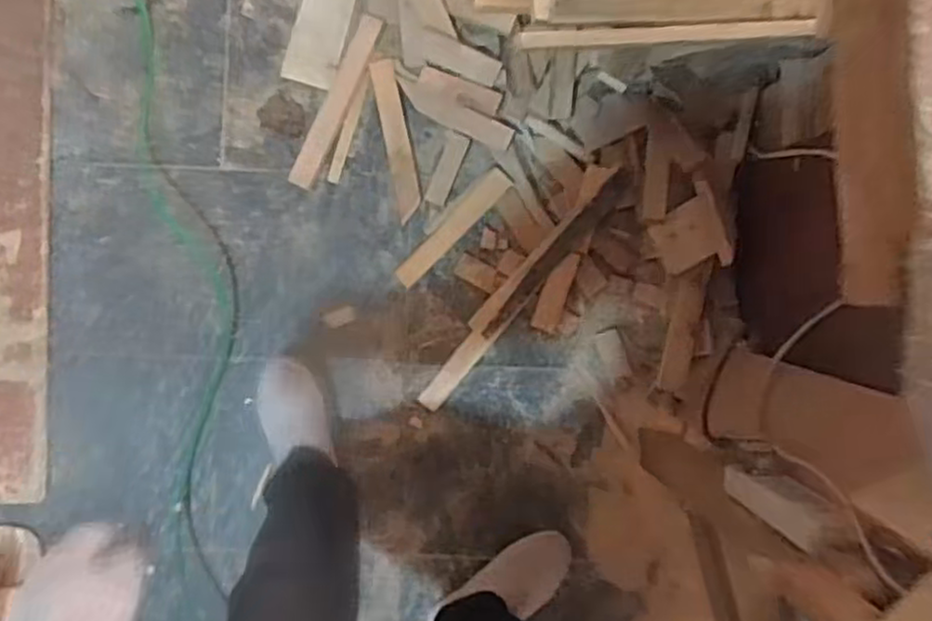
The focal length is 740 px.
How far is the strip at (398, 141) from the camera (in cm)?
114.9
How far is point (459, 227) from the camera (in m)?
1.15
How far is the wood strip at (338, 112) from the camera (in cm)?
115.2
